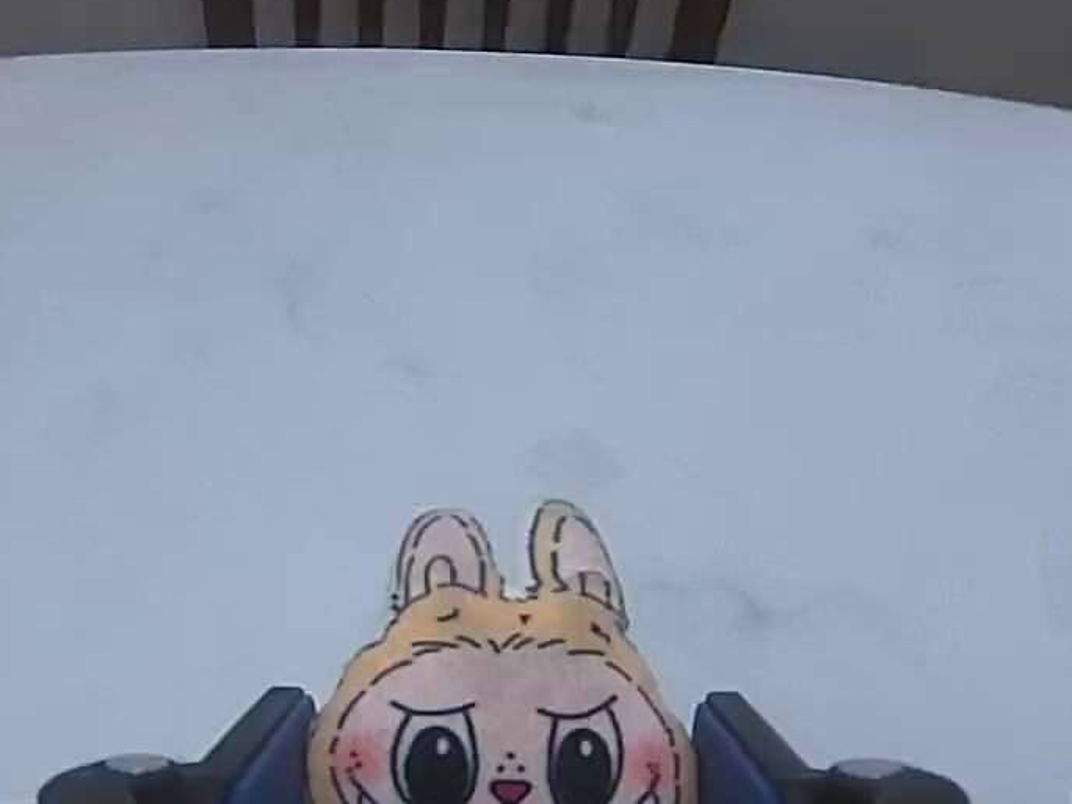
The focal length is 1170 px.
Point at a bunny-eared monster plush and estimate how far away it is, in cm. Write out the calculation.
Position in the image: (499, 735)
Edge pixels: (327, 706), (655, 683)
Apparent size = sqrt((655 - 327)^2 + (706 - 683)^2) = 329 px
Physical size ≈ 4.3 cm
Depth = focal length * physical size / apparent size = 1170 * 4.3 / 329 = 15.3 cm
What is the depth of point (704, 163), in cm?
34.3
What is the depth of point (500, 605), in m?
0.154
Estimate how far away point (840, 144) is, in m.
0.363
